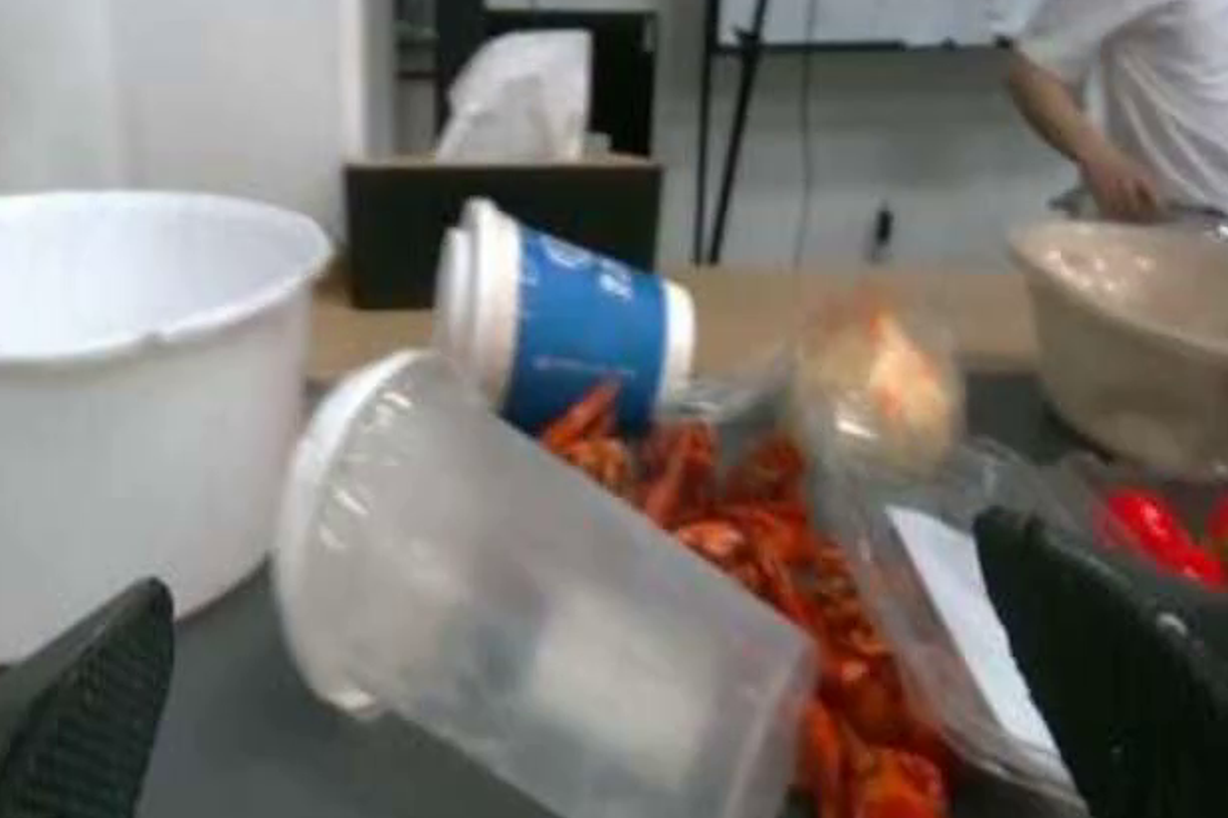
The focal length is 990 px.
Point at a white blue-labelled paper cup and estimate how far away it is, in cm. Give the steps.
Position in the image: (536, 315)
Edge pixels: (436, 284), (678, 391)
Size in the image = √((678 − 436)² + (391 − 284)²) = 265 px
Real size ≈ 12.6 cm
Depth = focal length × real size ÷ size in the image = 990 × 12.6 ÷ 265 = 47.1 cm
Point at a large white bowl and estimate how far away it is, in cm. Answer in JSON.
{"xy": [12, 405], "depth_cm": 29.2}
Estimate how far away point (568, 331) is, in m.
0.47
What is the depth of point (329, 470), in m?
0.27
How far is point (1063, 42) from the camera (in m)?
1.88
